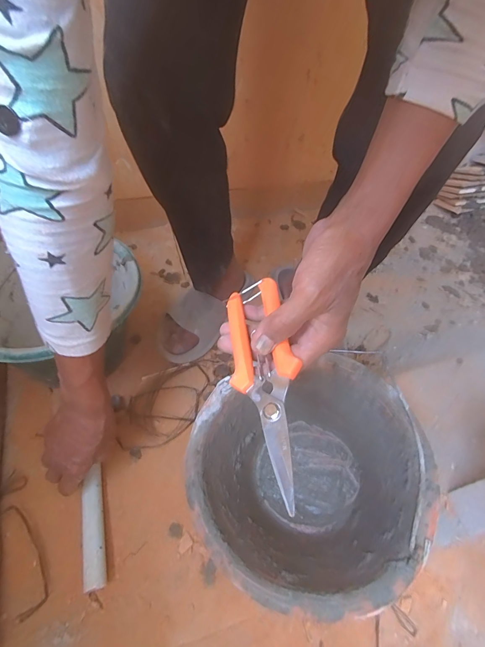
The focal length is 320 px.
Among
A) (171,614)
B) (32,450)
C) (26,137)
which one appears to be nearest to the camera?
(26,137)

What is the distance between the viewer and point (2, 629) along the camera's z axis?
1.219 ft

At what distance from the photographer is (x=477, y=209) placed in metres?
0.940

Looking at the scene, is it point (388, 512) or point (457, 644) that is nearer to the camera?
point (388, 512)

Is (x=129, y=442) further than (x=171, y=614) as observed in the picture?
Yes

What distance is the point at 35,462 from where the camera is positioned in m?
0.483

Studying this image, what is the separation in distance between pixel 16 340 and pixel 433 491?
636 mm

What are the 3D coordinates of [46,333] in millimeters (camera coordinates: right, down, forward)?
(-182, 10, 301)

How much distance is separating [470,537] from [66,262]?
0.617m

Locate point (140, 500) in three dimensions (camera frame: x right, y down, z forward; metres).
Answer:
(-0.148, 0.257, 0.469)

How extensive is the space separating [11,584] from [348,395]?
476 mm

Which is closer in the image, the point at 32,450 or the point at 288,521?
the point at 288,521

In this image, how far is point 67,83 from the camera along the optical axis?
179mm

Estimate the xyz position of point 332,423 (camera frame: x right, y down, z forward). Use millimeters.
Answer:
(134, 150, 483)

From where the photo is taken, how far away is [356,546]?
1.170ft

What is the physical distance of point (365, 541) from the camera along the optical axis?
35.2 centimetres

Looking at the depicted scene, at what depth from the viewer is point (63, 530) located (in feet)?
1.435

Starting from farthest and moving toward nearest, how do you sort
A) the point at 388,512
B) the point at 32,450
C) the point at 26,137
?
the point at 32,450
the point at 388,512
the point at 26,137

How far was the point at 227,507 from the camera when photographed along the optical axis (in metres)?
0.377

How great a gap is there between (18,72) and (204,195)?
29.9 cm

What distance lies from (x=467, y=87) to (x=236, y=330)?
0.234 m

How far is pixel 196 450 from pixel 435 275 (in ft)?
2.427

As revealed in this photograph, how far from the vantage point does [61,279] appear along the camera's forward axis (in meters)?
0.258
